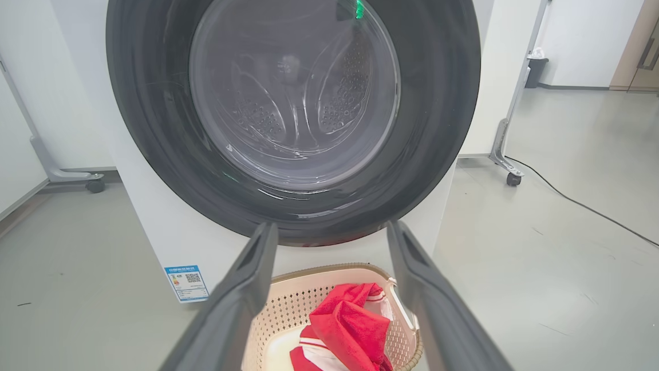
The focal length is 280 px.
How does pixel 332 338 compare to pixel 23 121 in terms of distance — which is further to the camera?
pixel 23 121

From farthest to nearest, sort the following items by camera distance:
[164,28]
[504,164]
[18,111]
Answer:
[504,164]
[18,111]
[164,28]

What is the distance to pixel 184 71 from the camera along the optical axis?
1.330ft

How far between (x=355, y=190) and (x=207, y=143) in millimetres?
254

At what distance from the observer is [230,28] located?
1.326 ft

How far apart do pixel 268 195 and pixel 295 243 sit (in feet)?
0.325

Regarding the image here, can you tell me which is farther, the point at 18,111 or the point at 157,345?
the point at 18,111

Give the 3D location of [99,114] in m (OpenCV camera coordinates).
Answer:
(-0.347, -0.107, 0.415)

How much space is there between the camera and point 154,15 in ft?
1.144

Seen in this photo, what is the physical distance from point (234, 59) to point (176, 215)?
0.966 feet

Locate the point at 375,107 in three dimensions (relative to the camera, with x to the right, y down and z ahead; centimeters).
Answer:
(7.4, -12.4, 45.3)

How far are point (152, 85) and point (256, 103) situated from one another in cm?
15.1

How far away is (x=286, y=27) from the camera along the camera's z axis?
0.415m

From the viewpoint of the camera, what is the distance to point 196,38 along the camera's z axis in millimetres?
394

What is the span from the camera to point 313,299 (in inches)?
21.70

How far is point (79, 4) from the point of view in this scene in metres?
0.340

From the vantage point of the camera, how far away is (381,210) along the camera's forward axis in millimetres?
470
